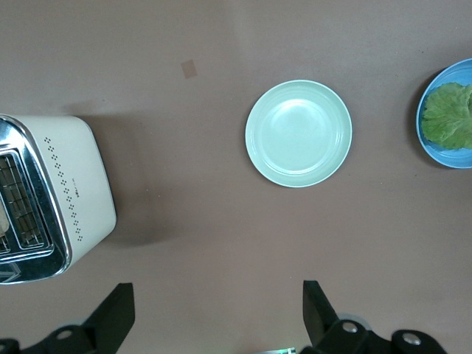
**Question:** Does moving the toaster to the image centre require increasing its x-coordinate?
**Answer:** yes

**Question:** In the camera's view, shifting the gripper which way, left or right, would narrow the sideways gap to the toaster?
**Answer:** left

